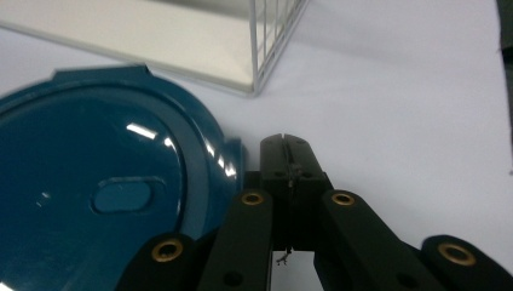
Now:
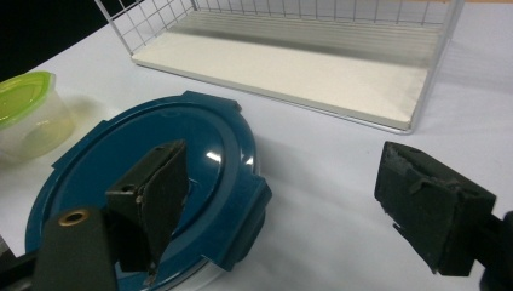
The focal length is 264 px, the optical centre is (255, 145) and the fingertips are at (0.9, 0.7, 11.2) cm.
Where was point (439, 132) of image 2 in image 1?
[283, 94]
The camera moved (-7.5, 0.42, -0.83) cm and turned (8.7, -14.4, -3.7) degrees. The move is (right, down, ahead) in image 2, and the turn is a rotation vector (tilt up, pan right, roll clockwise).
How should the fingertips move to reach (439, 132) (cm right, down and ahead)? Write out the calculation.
In image 1: (283, 94)
Lens distortion: small
Without the rotation = (283, 94) rotated by (-8.7, 14.4, 3.7) degrees = (355, 137)
Disparity in x = 355 - 439 = -84 px
Pixels from centre = 355 - 255 = 100 px
Depth = (focal length * move right - pixels from centre * move ahead) / disparity = (264 * (-7.5) - 100 * (-0.83)) / (-84) = (-1980 - (-83)) / (-84) = -1897 / (-84) = 22.6 cm
Right of the camera = (x - centre x) * depth / focal length = (439 - 255) * 22.6 / 264 = 15.8 cm
Down from the camera = (y - centre y) * depth / focal length = (132 - 145) * 22.6 / 264 = -1.1 cm
From the fingertips = (right, down, depth) - fingertips = (15.8, -1.1, 22.6) - (0.9, 0.7, 11.2) = (14.9, -1.8, 11.4) cm
If I closed now, would that point be between the fingertips? no
